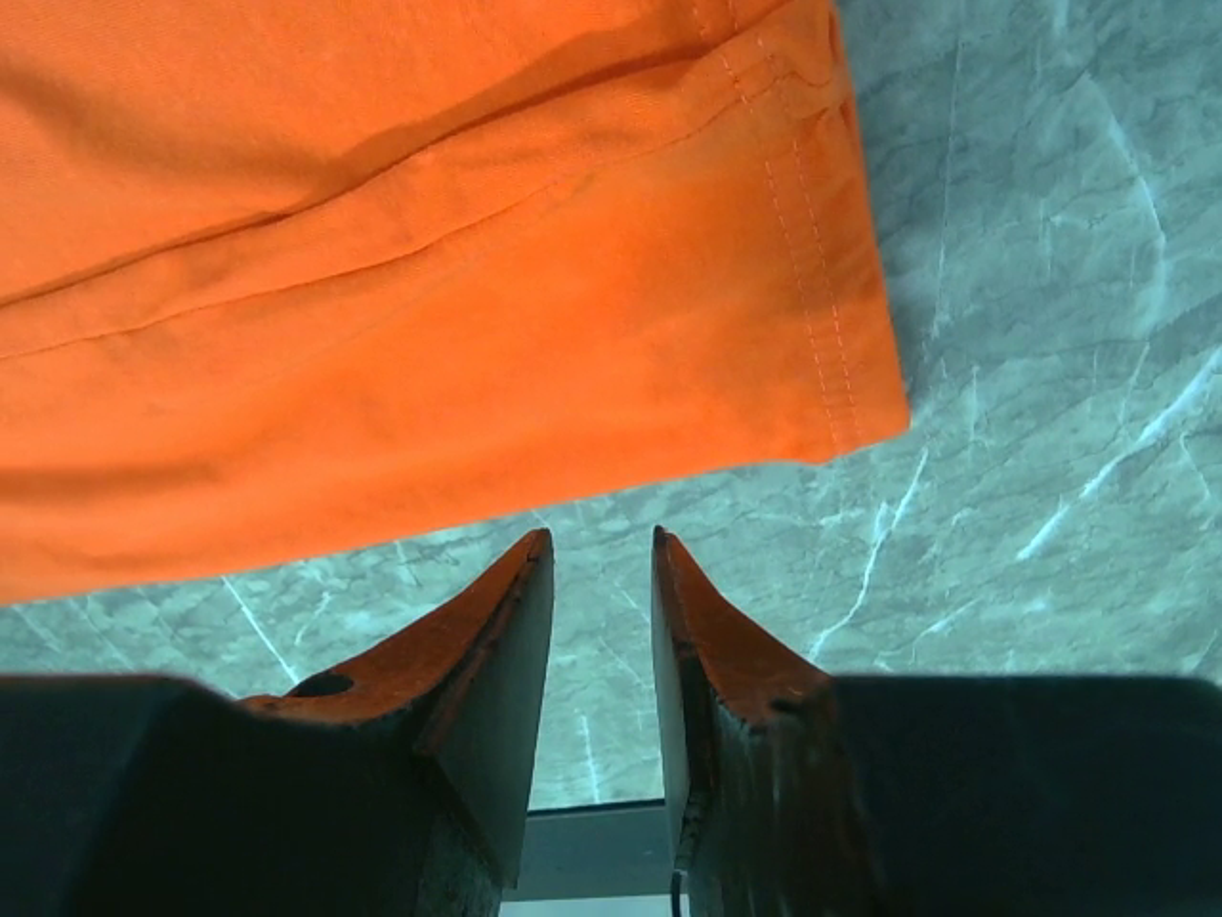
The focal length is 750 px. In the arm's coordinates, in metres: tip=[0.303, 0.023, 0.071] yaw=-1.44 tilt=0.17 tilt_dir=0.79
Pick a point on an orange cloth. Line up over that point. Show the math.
Orange cloth: at (371, 272)
Going straight down, the gripper lands at: (630, 385)
Error right in the picture ≈ -0.055 m
Error up in the picture ≈ 0.033 m
Picture right, in the arm's axes = (cos(yaw), sin(yaw)) = (cos(-1.44), sin(-1.44)) = (0.130, -0.991)
Picture up, in the arm's axes = (-sin(yaw), cos(yaw)) = (0.991, 0.130)
Move = error right × picture right + error up × picture up = -0.055 × (0.130, -0.991) + 0.033 × (0.991, 0.130) = (0.026, 0.059) m
Goal = tip + move = (0.303, 0.023) + (0.026, 0.059) = (0.329, 0.082) m
Length of the move = √(0.026² + 0.059²) = 0.064 m
Lined up before moving (within 0.02 m)? 0.064 ≥ 0.02, so no
